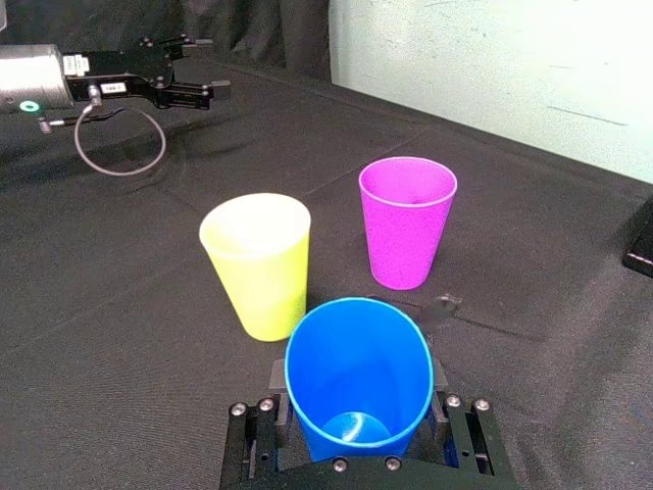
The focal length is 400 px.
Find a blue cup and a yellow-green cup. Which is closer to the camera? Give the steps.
Blue cup: at (357, 366), depth ~ 18.7 cm
Yellow-green cup: at (257, 264), depth ~ 21.2 cm
Comparison: 18.7 < 21.2
Closer to the camera: blue cup
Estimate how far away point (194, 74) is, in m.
0.741
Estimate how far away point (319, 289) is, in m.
0.305
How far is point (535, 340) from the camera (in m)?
0.260
